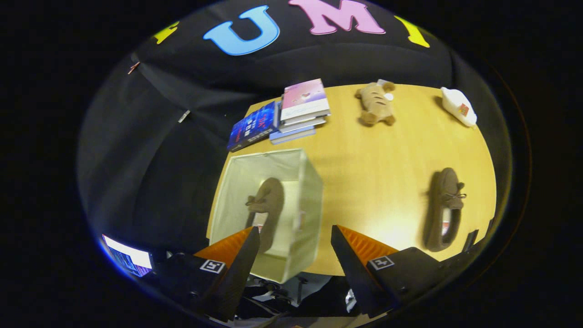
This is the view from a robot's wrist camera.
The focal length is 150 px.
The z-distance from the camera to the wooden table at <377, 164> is 37.1 cm.
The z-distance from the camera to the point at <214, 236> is 26.6 cm.
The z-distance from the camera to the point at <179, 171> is 67.9 cm.
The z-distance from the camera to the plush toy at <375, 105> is 38.3 cm.
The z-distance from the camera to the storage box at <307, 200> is 26.8 cm.
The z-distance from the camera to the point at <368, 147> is 40.3 cm.
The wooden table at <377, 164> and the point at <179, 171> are 95.2 cm apart.
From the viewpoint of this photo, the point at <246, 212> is 38.0 cm away.
